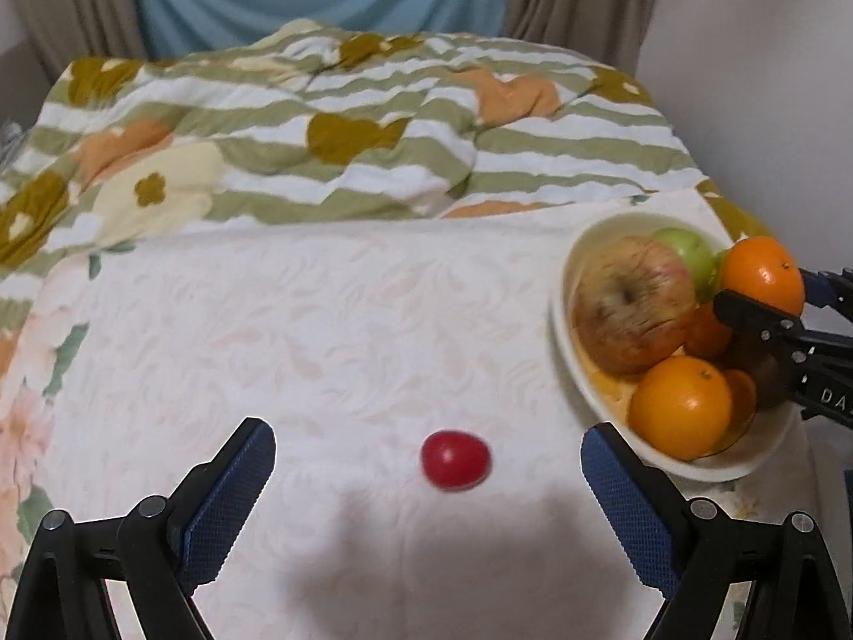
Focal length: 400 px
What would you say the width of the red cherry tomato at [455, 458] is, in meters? 0.035 m
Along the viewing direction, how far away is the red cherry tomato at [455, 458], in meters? 0.180 m
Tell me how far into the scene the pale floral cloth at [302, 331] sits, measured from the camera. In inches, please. 9.4 in
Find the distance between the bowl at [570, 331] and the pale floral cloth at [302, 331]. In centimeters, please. 15.9 cm
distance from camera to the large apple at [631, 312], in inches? 7.4 in
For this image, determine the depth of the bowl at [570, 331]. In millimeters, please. 214 mm
